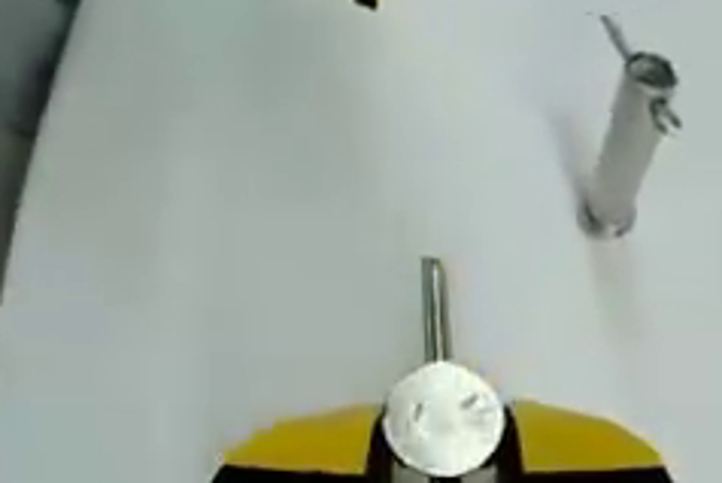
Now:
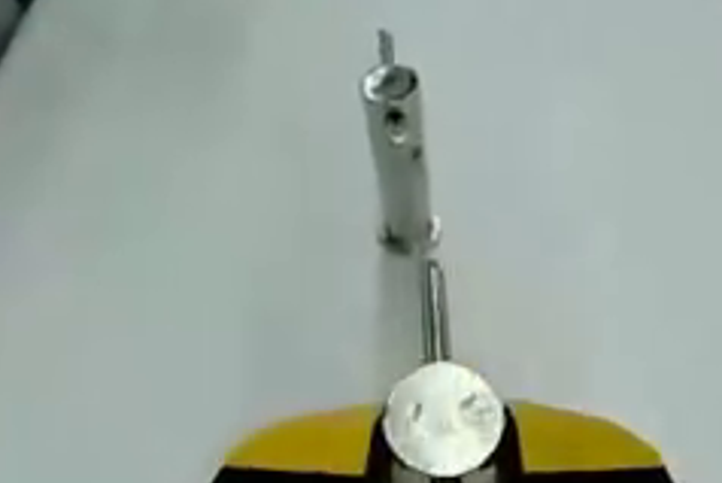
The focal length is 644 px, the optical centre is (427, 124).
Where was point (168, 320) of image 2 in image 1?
[365, 345]
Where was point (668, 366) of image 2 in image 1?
out of view
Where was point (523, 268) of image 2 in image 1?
[713, 242]
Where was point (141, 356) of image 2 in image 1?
[343, 391]
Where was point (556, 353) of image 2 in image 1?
out of view
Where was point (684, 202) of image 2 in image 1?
out of view
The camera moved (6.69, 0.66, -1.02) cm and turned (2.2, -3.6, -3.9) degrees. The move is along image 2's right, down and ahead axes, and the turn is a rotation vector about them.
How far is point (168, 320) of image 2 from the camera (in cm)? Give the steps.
Same point in image 1: (365, 345)
Lens distortion: too large to triangulate
Depth by eye ≈ 17.5 cm
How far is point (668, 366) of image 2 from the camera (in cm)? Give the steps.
Same point in image 1: out of view, so can't triangulate
Depth by eye ≈ 15.8 cm
